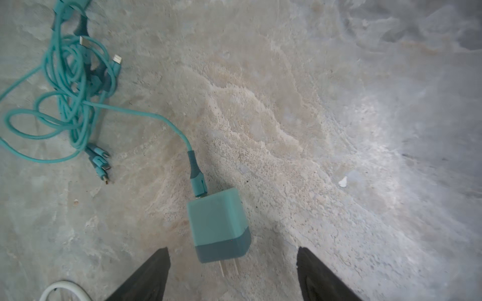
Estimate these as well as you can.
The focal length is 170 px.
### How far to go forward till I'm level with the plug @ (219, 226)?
~1.2 in

